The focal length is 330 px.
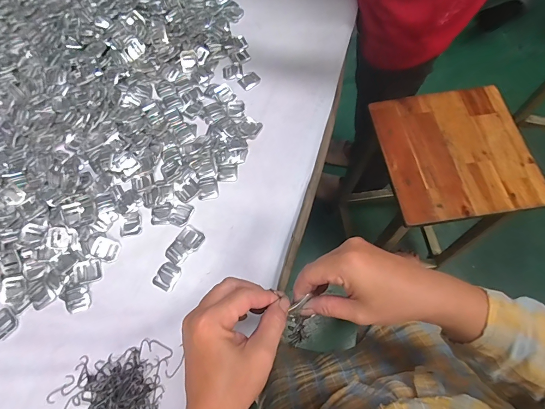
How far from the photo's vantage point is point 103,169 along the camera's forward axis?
0.508m

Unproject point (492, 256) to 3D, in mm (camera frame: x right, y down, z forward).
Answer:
(759, 180, 1139)

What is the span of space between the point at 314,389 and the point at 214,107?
0.471 m

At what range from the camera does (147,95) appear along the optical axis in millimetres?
568

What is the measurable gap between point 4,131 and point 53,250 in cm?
24.7

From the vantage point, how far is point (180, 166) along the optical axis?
0.507 metres

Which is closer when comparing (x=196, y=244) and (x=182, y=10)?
(x=196, y=244)

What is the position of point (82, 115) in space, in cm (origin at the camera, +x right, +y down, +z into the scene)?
(-31.4, -14.6, 54.4)

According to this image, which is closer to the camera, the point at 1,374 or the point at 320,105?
the point at 1,374

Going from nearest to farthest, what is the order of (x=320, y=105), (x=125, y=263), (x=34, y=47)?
1. (x=125, y=263)
2. (x=320, y=105)
3. (x=34, y=47)

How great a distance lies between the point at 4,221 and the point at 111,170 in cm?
15.3

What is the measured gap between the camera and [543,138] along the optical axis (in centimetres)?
108.0

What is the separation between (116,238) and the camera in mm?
468

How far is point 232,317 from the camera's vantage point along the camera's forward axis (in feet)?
0.829

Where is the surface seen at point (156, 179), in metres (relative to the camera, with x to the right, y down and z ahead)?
(-0.178, -0.038, 0.503)

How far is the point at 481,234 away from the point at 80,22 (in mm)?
1113

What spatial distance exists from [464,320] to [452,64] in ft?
5.183

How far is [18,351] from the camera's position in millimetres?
407

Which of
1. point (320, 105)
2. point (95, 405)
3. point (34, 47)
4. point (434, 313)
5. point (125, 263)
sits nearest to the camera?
point (434, 313)

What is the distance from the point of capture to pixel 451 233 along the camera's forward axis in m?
1.189

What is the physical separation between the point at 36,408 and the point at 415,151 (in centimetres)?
74.4

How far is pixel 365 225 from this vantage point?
113.8 cm

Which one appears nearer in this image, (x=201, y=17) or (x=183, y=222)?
(x=183, y=222)
